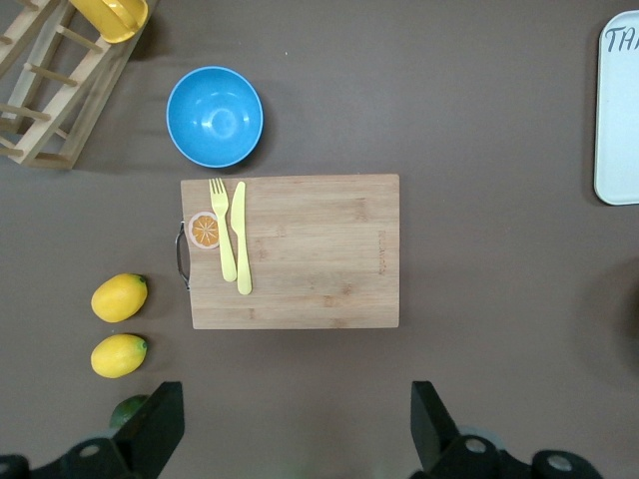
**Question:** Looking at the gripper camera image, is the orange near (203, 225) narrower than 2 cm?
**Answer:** No

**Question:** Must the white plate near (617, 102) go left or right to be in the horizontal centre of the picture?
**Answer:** left

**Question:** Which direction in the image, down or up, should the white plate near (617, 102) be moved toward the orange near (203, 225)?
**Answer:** down

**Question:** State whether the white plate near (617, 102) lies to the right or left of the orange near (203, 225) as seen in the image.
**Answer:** right

